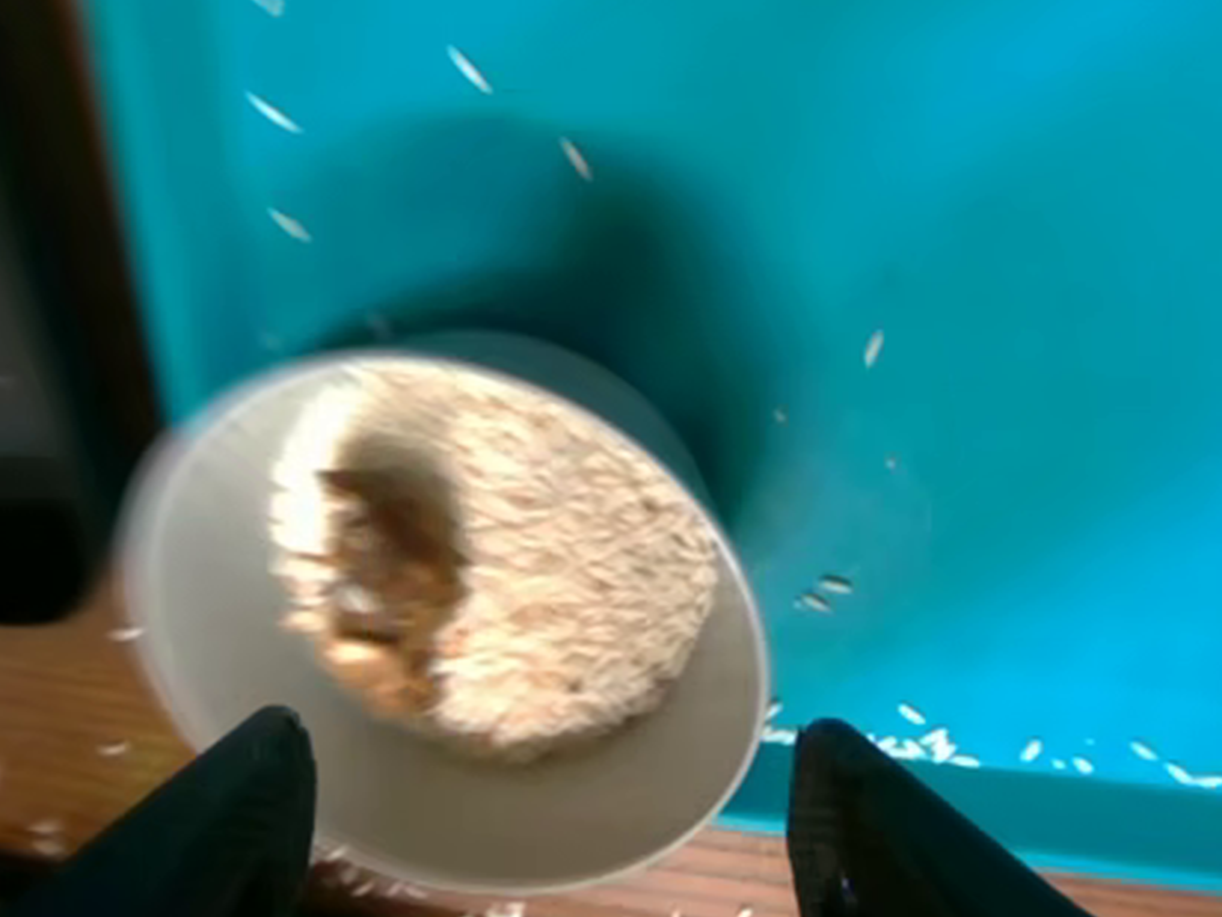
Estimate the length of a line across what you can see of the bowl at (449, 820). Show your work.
True span ≈ 11.7 cm
Edge pixels: (145, 672), (739, 573)
Span in the image = sqrt((739 - 145)^2 + (672 - 573)^2) = 602 px
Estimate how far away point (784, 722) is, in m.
0.225
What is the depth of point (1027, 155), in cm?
16.3
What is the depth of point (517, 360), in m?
0.165
